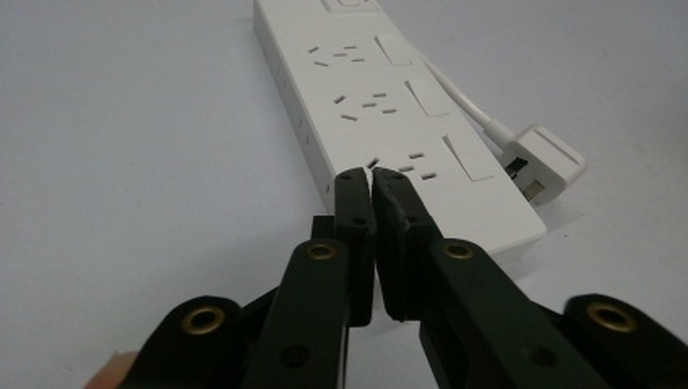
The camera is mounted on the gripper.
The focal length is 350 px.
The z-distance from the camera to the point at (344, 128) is 17.3 centimeters.
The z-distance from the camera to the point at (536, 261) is 17.6 centimeters.
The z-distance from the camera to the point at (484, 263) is 7.1 centimeters.
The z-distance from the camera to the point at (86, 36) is 21.5 centimeters.
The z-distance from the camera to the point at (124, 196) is 16.0 centimeters.
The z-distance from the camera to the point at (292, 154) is 19.0 centimeters.
